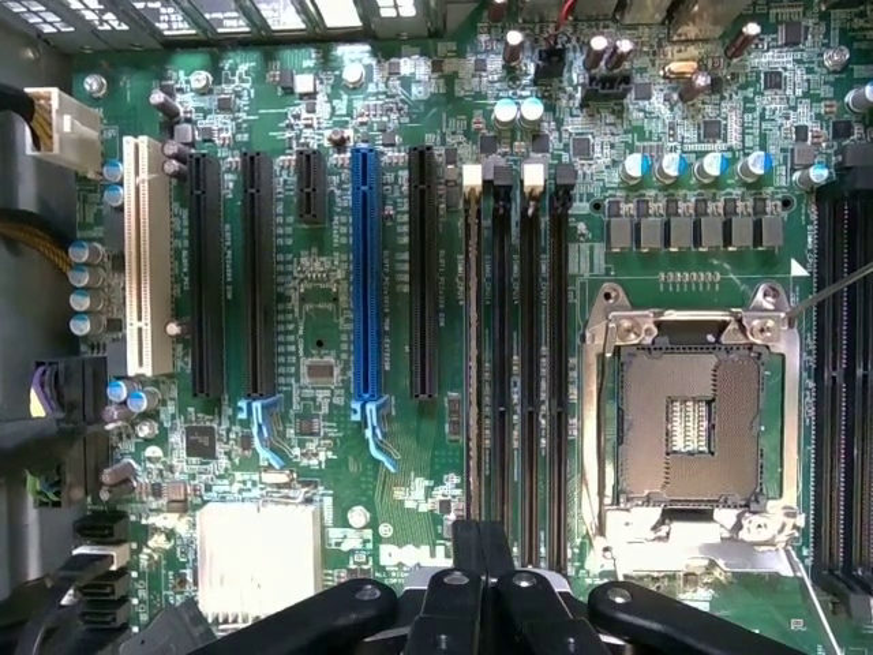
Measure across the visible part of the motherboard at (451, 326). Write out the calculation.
Actual size ≈ 27.5 cm
Opposite edges: (71, 326), (824, 326)
Size in pixels = 824 − 71 = 753 px
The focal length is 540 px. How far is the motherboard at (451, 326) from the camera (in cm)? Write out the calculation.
Distance from the camera = focal length × actual size / size in pixels = 540 × 27.5 / 753 = 19.7 cm
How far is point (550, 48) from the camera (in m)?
0.176
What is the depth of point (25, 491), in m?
0.193
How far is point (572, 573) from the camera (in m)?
0.199
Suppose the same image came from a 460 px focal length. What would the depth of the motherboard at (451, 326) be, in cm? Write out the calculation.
Distance from the camera = focal length × actual size / size in pixels = 460 × 27.5 / 753 = 16.8 cm
